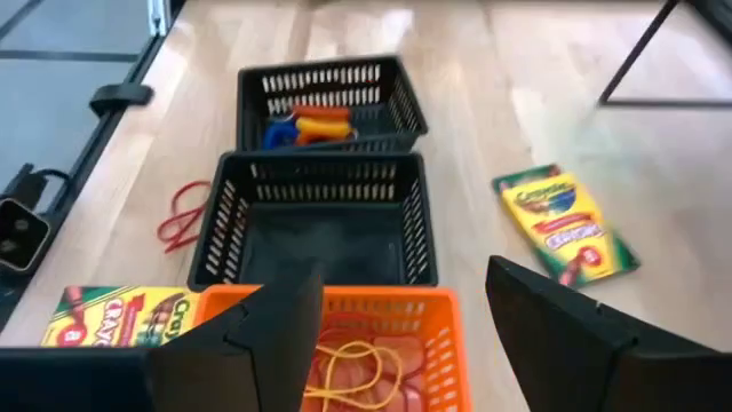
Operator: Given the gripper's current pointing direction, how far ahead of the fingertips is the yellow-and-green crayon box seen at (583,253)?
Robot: About 165 millimeters along the axis.
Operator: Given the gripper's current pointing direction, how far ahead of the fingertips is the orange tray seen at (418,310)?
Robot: About 99 millimeters along the axis.
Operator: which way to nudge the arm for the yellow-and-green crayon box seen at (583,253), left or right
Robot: Easy: right.
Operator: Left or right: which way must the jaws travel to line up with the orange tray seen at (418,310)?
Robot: I'm going with right.
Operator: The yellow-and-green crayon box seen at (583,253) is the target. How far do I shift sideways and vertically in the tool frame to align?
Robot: It's 161 millimeters right and 81 millimeters down in the gripper's frame.
